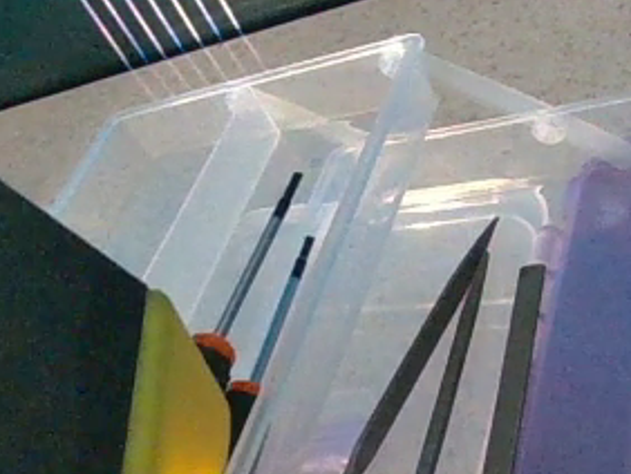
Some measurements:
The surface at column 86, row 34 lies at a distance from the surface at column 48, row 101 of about 7.0 centimetres.
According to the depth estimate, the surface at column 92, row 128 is 65.3 centimetres from the camera.
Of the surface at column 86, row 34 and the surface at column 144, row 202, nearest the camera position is the surface at column 144, row 202.
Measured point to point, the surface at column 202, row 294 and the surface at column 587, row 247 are 10.7 centimetres apart.
